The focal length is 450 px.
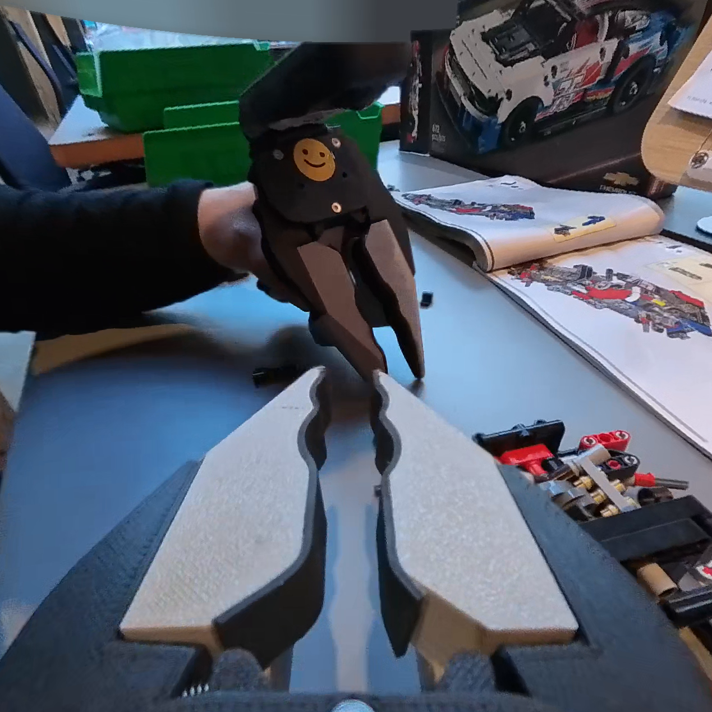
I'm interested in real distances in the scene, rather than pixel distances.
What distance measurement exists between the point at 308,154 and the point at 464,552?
0.261m

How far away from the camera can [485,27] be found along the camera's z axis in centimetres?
67.1

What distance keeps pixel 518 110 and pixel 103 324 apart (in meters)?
0.590

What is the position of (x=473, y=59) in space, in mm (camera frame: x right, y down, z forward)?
(162, -399, 699)

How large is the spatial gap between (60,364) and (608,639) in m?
0.387

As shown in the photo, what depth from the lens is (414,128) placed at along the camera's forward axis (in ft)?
2.731

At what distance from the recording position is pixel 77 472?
0.809 feet

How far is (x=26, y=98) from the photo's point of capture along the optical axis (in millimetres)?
4475

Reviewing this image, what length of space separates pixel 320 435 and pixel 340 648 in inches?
4.09

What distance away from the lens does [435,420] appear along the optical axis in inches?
4.28

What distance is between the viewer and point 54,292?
32.5 cm

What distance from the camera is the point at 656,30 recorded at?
503 millimetres

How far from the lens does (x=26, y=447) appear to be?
0.875 ft

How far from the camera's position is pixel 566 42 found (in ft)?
1.913

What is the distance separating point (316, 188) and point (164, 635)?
259mm

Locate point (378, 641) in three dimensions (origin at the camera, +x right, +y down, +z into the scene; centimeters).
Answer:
(0.9, 11.2, 16.0)

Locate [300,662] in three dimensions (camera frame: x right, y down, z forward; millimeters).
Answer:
(-21, 117, 155)
